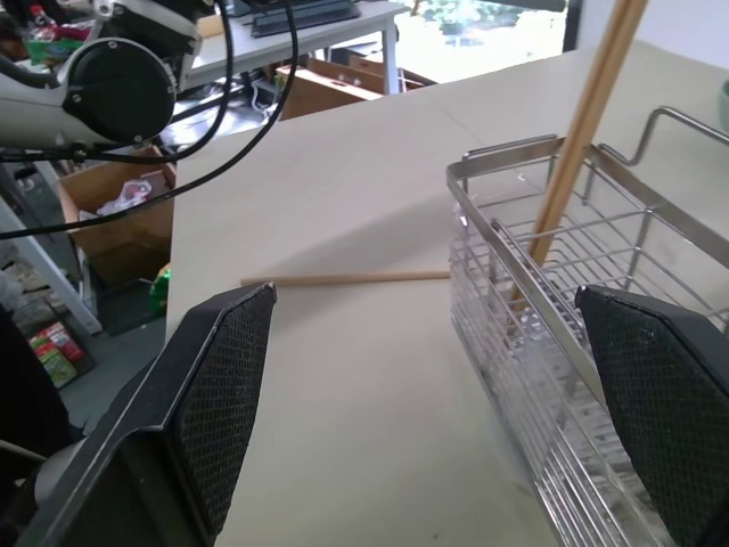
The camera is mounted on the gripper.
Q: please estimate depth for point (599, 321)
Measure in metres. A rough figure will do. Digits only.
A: 0.09
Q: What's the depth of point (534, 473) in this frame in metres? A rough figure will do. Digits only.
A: 0.25
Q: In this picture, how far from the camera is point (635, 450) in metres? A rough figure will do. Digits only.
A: 0.08
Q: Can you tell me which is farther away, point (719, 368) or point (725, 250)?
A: point (725, 250)
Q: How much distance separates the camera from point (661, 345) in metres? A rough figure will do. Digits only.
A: 0.07
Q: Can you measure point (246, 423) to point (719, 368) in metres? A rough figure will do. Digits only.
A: 0.07
